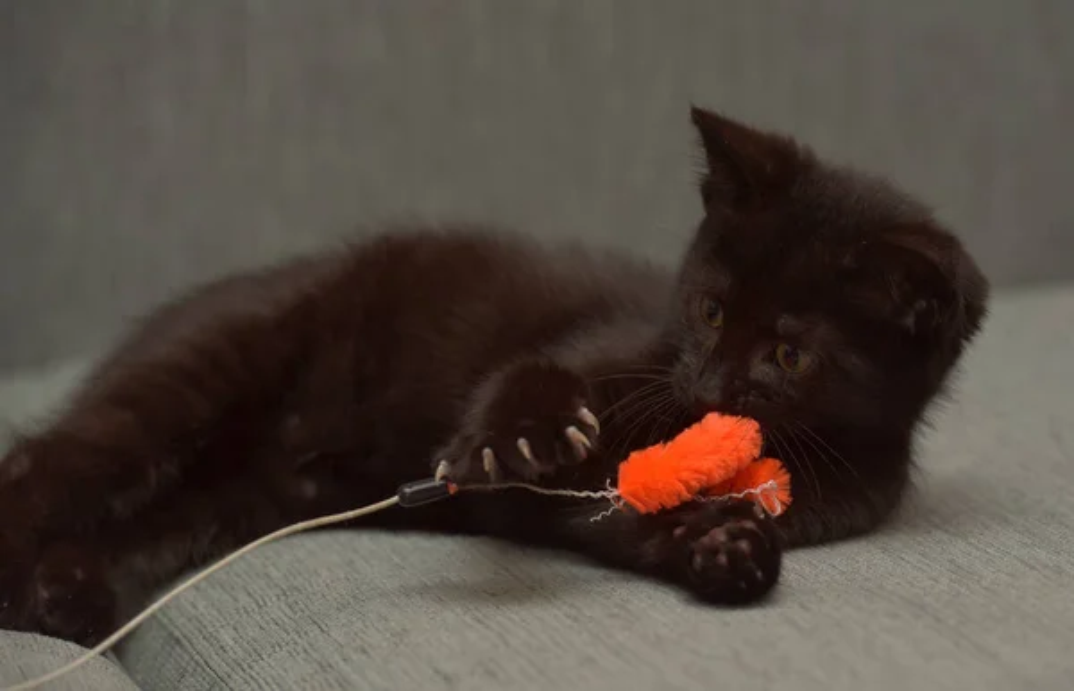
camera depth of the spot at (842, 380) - 20.7 inches
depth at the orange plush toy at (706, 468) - 20.2 inches
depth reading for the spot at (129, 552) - 23.0 inches
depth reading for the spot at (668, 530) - 20.3 inches
